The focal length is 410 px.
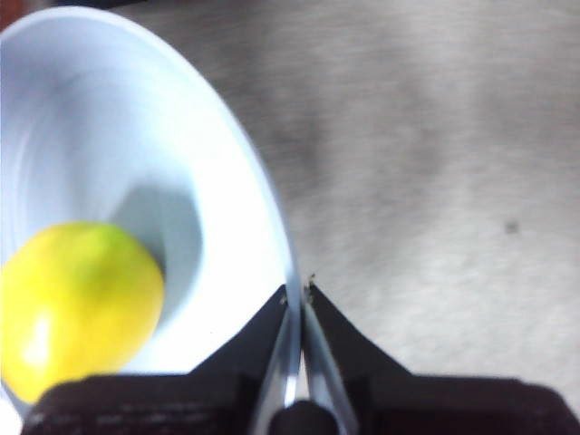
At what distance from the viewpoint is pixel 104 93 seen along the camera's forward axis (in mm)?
165

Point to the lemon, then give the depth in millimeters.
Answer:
(77, 309), 145 millimeters

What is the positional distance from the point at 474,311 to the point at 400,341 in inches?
1.49

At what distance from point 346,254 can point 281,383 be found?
0.109 metres

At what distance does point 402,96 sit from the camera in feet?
0.609

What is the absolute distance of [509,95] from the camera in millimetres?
167

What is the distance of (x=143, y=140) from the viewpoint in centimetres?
16.8

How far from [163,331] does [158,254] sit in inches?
1.32

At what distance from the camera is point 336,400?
0.079 m

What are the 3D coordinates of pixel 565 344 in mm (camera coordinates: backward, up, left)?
(-167, -53, -109)

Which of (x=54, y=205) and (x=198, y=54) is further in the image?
(x=198, y=54)

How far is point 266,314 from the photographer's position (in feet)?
0.349

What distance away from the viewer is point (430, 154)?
18.3cm

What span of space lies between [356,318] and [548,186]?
104mm

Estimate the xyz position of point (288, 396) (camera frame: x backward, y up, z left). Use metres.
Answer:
(-0.114, -0.050, 0.002)

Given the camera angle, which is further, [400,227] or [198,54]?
[198,54]

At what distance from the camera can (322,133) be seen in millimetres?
205

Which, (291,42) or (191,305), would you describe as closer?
(191,305)
